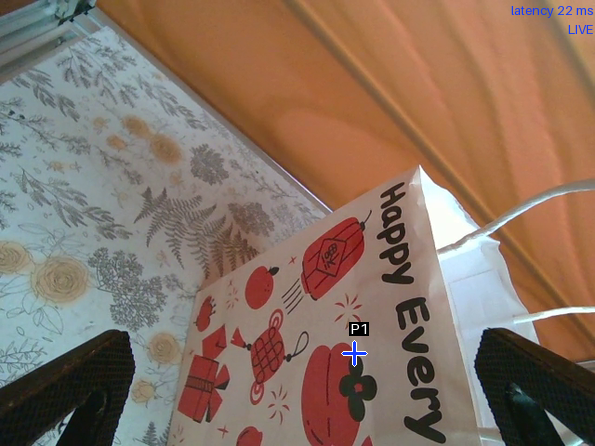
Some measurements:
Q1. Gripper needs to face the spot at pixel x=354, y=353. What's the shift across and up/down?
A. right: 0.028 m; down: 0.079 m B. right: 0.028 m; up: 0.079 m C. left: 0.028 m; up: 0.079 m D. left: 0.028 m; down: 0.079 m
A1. A. right: 0.028 m; down: 0.079 m

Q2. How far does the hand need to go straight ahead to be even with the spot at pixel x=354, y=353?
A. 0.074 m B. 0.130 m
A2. A. 0.074 m

